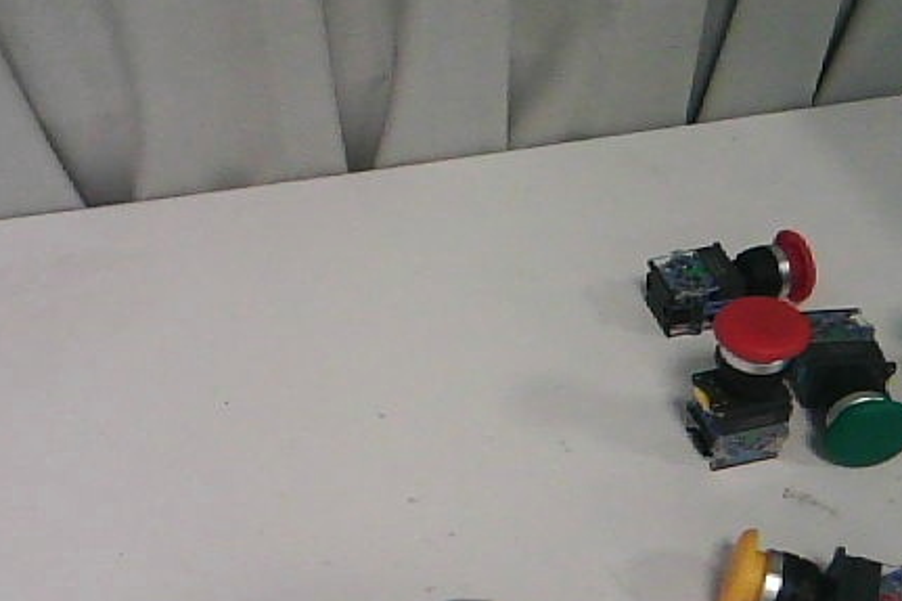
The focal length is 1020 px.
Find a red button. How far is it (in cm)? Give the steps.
Location: (760, 327)
Edges: (714, 330), (810, 330)
Span in pixels = 810 − 714 = 96 px
Physical span ≈ 3.8 cm
Depth = focal length × physical span ÷ span in pixels = 1020 × 3.8 ÷ 96 = 40.4 cm
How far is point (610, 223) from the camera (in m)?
0.590
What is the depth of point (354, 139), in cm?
62.1
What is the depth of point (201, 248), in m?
0.594
